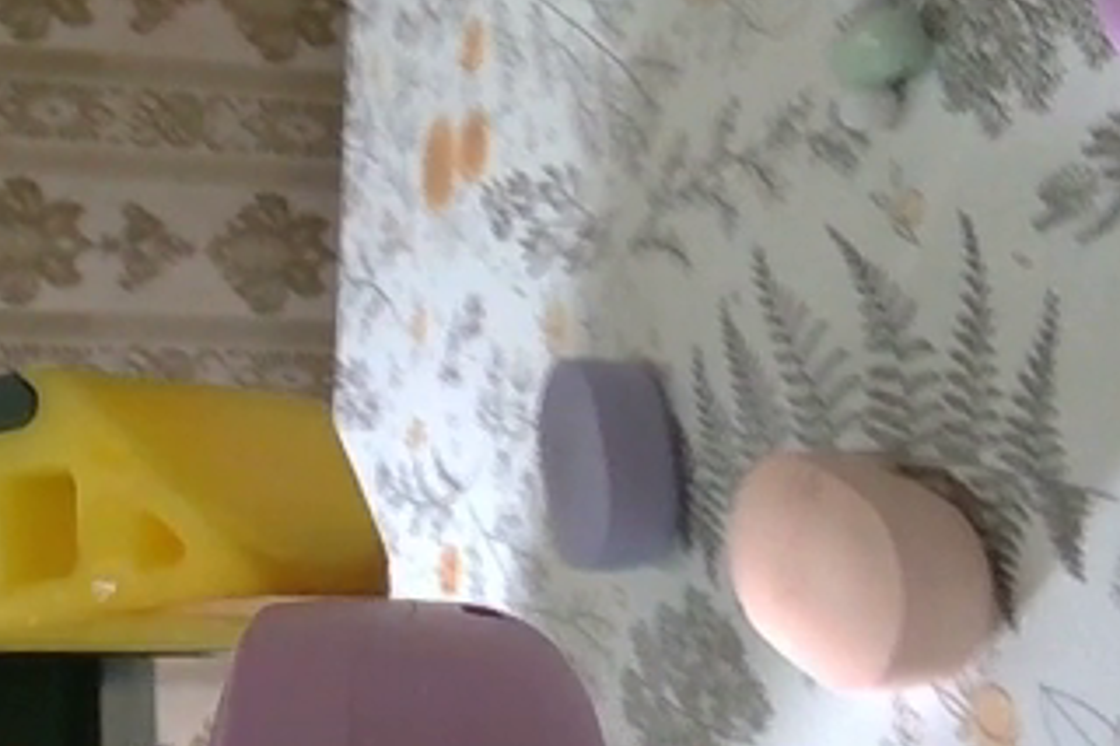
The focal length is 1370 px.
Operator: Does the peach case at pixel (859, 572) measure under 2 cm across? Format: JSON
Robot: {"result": false}
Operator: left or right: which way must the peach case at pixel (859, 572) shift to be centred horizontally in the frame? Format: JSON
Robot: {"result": "left"}
